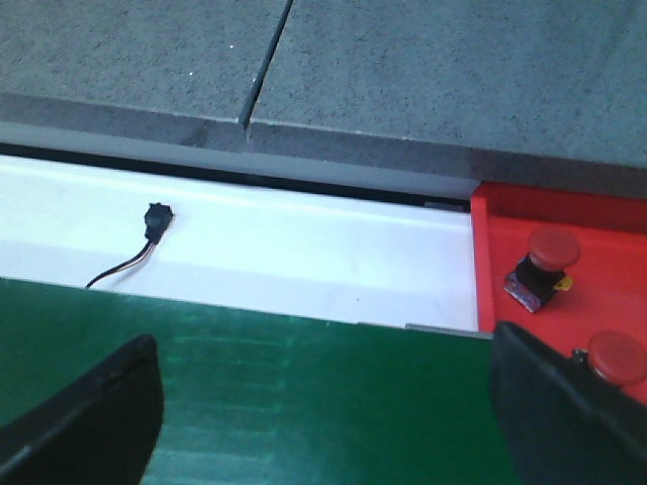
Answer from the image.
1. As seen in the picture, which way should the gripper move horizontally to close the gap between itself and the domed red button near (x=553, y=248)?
right
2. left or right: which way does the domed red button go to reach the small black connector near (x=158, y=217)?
left
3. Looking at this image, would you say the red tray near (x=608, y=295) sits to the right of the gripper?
yes
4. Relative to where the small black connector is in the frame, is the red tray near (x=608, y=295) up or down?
down
